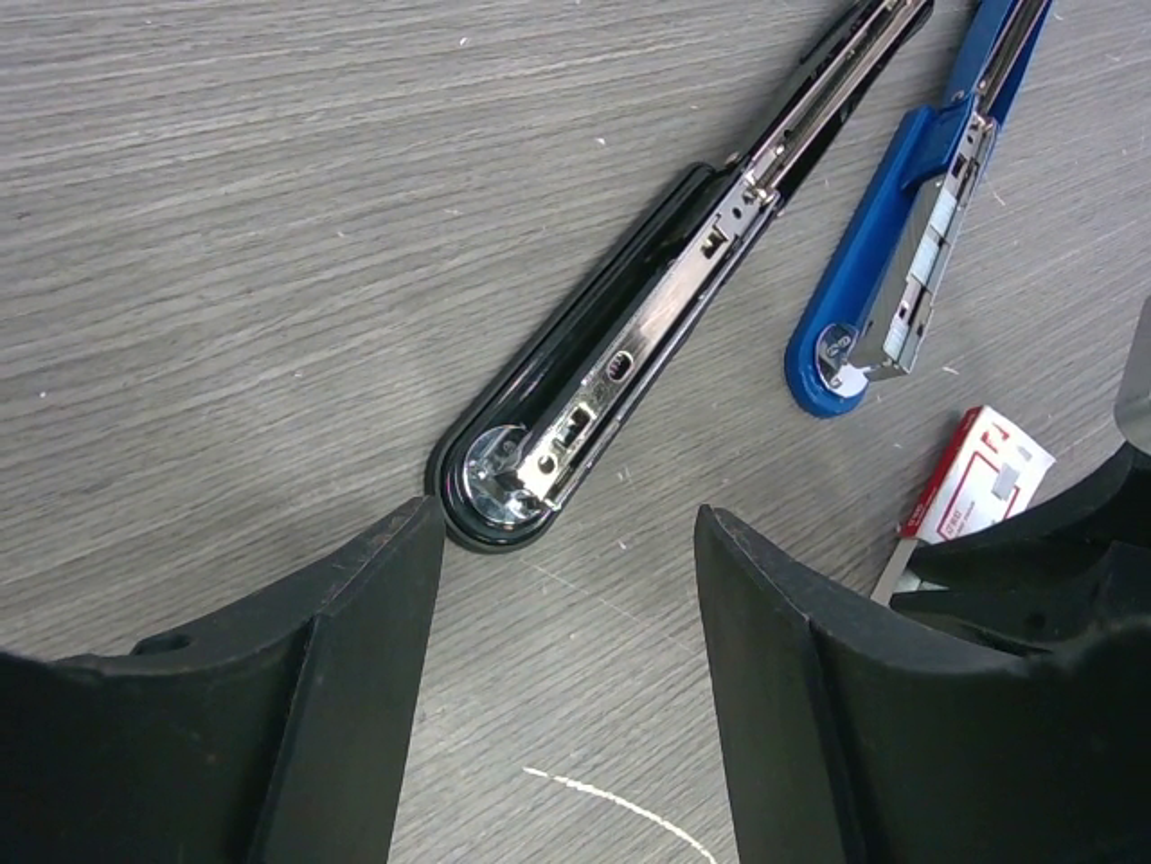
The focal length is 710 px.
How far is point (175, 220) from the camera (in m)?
0.184
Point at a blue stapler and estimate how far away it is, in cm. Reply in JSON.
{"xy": [860, 332], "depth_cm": 25.7}
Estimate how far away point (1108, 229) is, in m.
0.370
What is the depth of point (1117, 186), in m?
0.378
